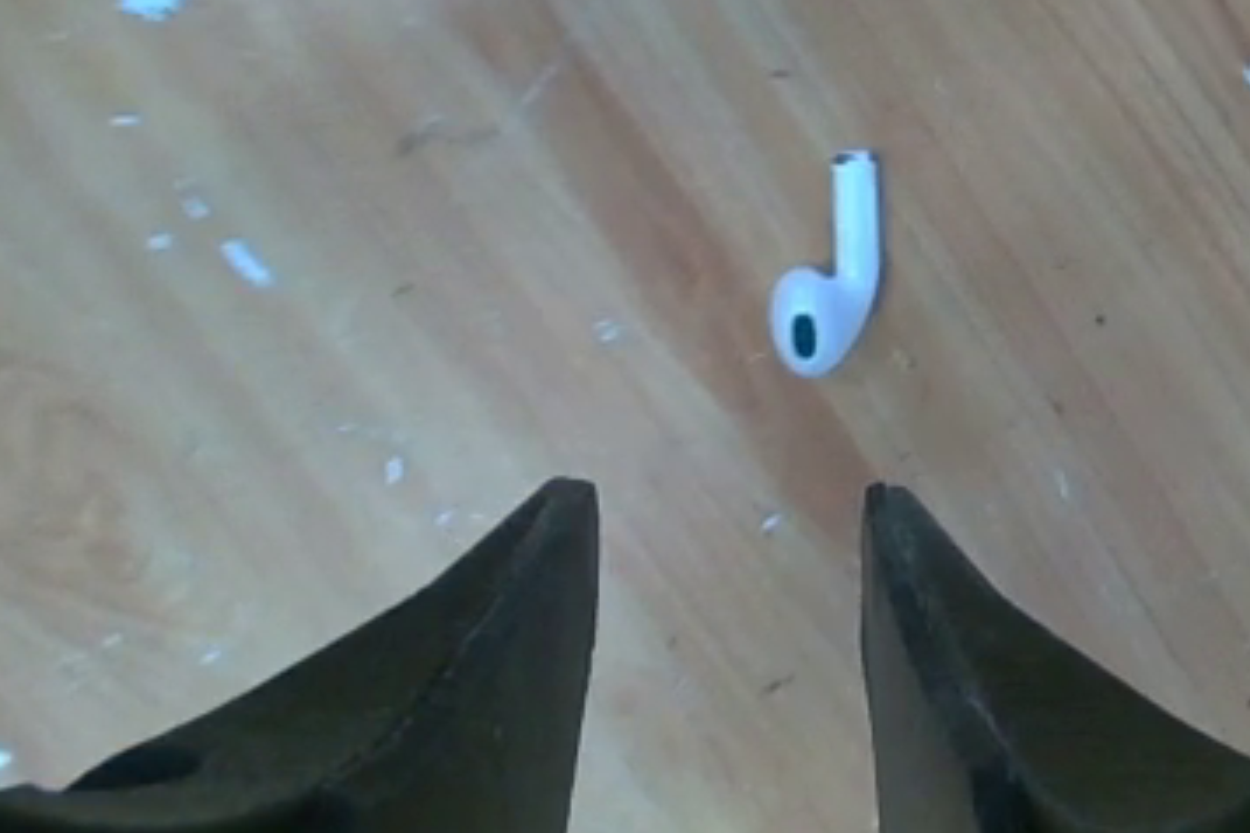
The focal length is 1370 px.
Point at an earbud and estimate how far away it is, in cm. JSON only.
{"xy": [821, 313], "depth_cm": 19.1}
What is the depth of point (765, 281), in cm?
20.4
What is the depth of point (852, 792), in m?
0.23
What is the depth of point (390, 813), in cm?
7.0
